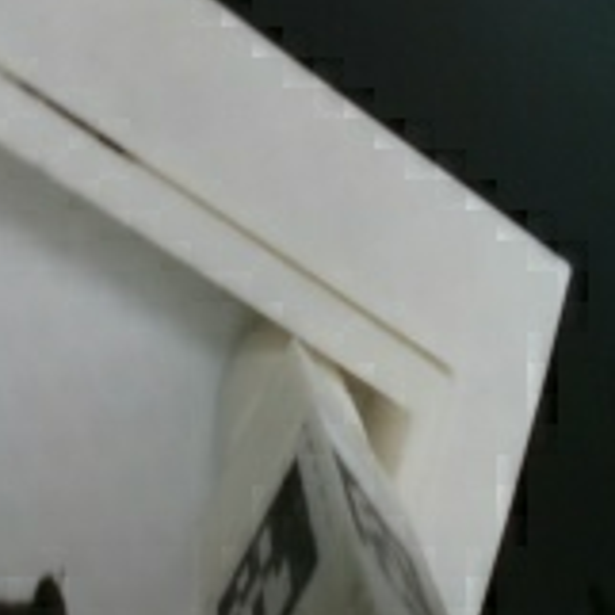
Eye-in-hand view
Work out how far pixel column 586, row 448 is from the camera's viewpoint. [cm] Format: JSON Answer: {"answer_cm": 17.3}
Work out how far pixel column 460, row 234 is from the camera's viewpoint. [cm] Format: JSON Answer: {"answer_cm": 12.7}
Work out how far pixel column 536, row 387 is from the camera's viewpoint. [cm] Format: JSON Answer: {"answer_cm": 13.5}
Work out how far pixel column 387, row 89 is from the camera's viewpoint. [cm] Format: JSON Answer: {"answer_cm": 14.9}
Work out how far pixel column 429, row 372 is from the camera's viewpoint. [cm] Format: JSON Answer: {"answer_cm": 13.0}
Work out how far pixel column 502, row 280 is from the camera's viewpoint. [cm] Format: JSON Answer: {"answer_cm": 13.0}
